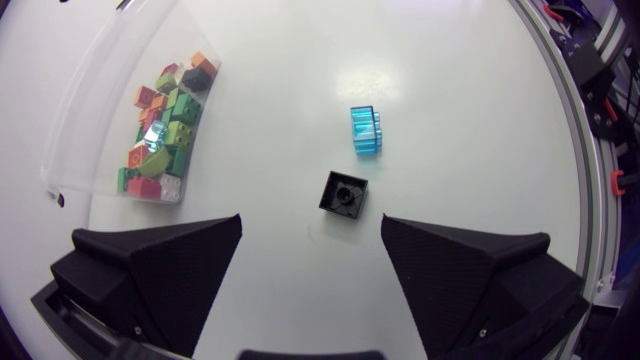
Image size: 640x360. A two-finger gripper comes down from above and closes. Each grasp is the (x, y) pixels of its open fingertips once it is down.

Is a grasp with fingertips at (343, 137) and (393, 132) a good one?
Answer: Yes

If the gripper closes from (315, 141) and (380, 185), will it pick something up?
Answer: No

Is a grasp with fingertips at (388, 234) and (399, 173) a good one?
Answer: No

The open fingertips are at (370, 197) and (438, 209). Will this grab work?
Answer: No

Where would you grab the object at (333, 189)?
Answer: [[317, 189], [377, 206]]

